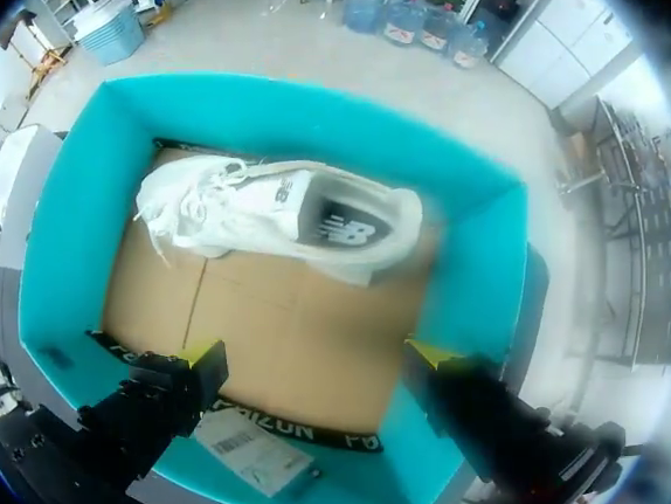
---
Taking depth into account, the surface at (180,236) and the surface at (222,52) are 354 mm apart.
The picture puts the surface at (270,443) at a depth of 176 mm.
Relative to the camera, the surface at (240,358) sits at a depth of 243 mm.
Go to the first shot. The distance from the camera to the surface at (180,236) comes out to 192 mm.
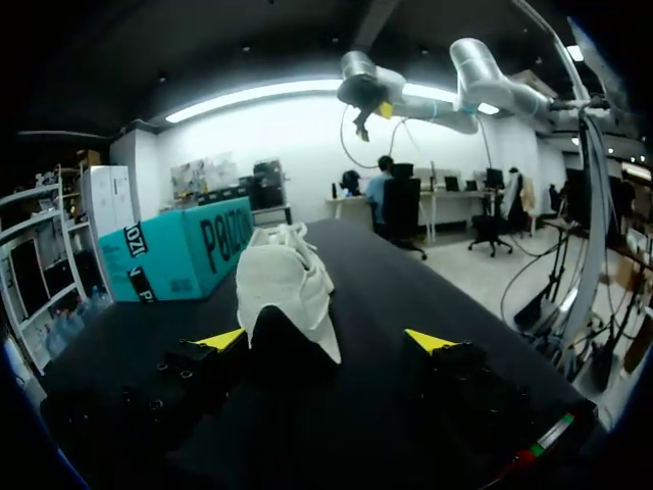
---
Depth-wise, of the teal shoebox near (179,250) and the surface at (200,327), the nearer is the surface at (200,327).
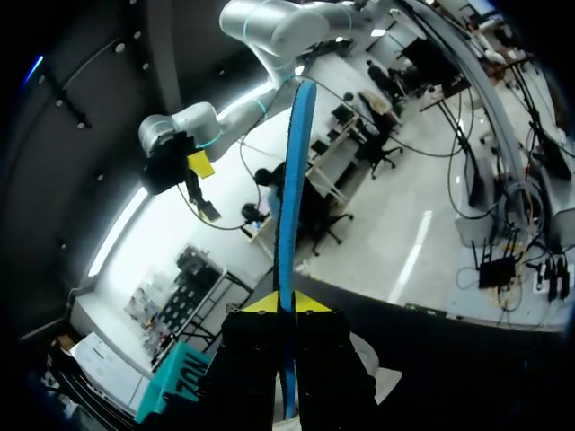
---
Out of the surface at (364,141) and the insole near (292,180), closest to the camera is the insole near (292,180).
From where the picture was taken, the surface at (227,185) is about 2963 mm away.
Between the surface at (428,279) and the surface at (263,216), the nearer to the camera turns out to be the surface at (428,279).
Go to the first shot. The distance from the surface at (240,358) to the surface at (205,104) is 261 mm.
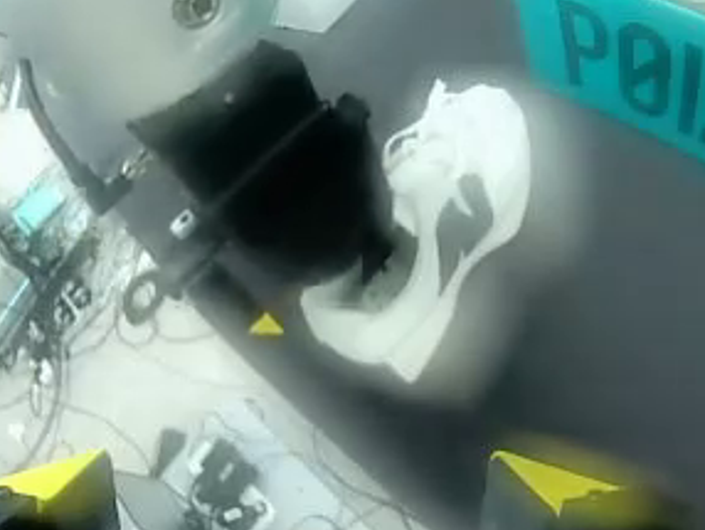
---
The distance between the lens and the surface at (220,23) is 144 mm.
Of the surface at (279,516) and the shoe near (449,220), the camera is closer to the shoe near (449,220).
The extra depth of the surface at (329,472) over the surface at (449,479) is 732 mm.
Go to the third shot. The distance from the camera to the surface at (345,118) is 3613 mm.
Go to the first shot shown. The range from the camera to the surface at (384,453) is 205 mm.
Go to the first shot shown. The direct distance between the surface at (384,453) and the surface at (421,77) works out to 545 mm.
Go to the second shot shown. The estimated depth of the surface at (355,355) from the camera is 188 mm.
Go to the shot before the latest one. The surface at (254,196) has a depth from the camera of 3070 mm.
